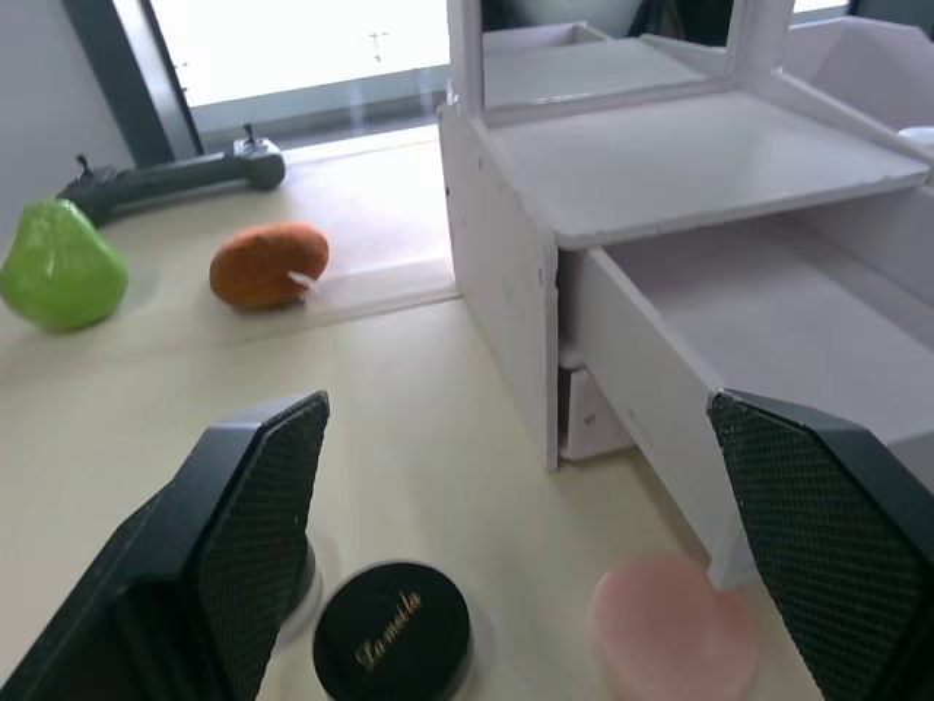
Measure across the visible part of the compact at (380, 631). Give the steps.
Real size: about 5.3 cm
Endpoints: (315, 631), (470, 631)
Apparent size = 470 - 315 = 155 px
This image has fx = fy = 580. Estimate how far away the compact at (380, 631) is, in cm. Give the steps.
Depth = focal length * real size / apparent size = 580 * 5.3 / 155 = 19.8 cm
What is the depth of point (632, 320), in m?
0.179
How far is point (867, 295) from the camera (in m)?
0.233
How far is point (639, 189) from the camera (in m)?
0.221
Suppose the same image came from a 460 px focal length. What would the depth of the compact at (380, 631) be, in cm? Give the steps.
Depth = focal length * real size / apparent size = 460 * 5.3 / 155 = 15.7 cm
